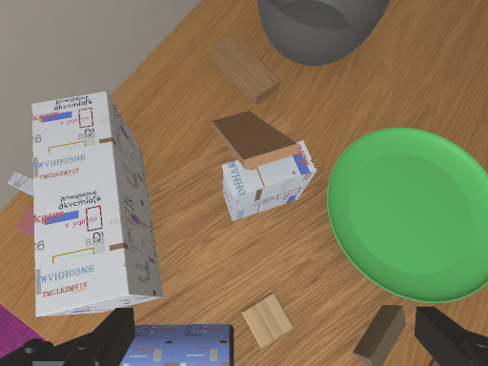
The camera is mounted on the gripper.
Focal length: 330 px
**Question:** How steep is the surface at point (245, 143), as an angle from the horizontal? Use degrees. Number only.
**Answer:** 45

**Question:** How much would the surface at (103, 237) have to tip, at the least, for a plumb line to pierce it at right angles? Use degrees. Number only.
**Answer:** 0

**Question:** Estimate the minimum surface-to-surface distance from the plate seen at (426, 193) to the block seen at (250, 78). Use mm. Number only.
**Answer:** 144

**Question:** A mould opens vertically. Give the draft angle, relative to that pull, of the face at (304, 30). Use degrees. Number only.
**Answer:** 0

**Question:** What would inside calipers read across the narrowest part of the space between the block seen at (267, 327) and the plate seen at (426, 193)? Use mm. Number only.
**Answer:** 106

